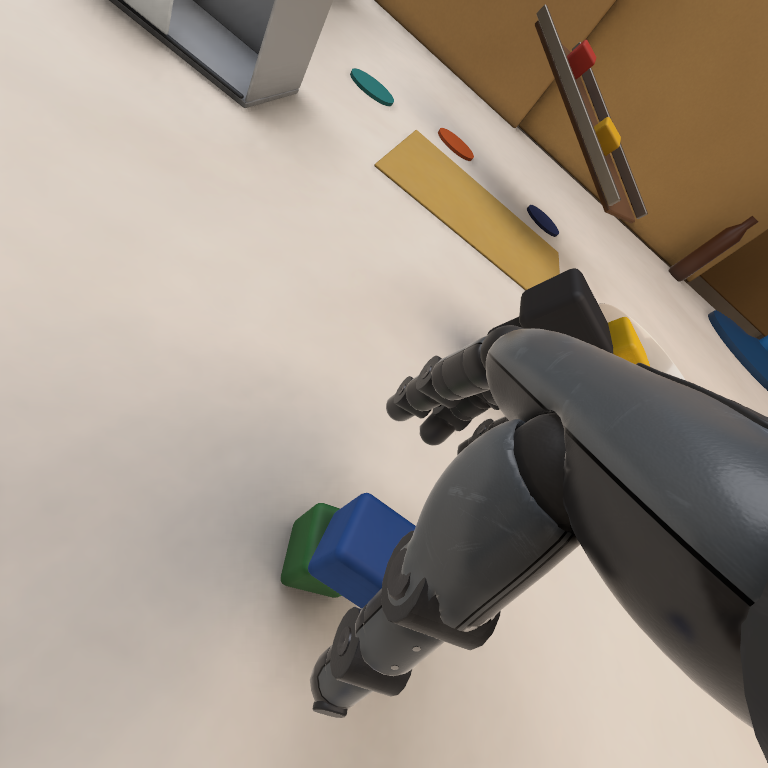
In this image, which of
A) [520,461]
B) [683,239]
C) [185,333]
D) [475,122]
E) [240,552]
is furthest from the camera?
[683,239]

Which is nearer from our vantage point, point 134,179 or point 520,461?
point 520,461

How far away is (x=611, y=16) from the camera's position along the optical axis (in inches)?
42.63

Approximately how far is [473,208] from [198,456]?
1.906 feet

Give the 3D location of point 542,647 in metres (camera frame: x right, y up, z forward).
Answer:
(0.104, -0.173, 0.267)

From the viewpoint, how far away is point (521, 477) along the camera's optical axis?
81 mm

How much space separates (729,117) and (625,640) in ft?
4.863

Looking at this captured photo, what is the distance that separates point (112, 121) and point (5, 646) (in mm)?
350

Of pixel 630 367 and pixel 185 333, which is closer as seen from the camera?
pixel 630 367

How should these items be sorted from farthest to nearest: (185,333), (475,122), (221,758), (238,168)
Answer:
(475,122), (238,168), (185,333), (221,758)

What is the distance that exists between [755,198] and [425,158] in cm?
123.8

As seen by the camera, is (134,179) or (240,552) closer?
(240,552)

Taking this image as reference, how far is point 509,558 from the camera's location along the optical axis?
0.273 feet

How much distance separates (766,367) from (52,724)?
1.617 m

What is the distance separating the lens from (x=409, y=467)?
28.8 cm

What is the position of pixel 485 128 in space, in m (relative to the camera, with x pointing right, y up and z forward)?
(0.254, 0.640, 1.020)

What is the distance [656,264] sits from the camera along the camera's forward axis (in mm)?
1299

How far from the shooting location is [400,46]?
1.002 metres

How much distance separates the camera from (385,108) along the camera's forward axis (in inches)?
26.97

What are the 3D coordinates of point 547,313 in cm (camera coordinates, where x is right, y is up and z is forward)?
(13.3, 5.7, 33.2)

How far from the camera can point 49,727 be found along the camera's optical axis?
0.139m

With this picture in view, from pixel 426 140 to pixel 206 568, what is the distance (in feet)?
2.402

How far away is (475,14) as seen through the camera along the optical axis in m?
1.089
